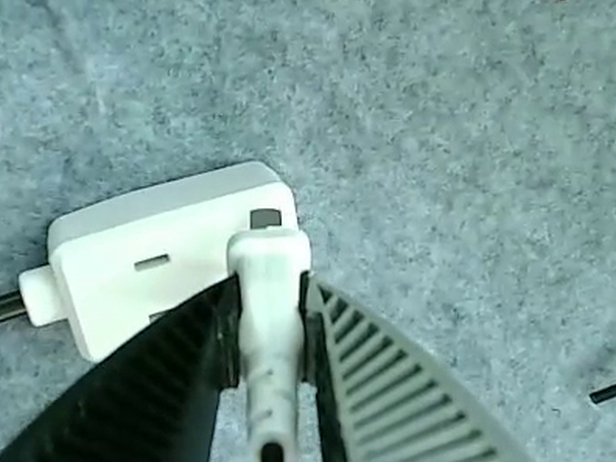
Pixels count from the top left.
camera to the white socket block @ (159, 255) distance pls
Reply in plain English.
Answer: 14.3 cm, roughly.
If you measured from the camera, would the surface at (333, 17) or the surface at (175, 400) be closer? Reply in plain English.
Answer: The surface at (175, 400), I think.
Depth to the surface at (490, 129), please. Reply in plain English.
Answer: 17.5 cm, roughly.
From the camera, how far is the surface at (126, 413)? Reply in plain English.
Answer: It's roughly 9.6 cm from the lens.
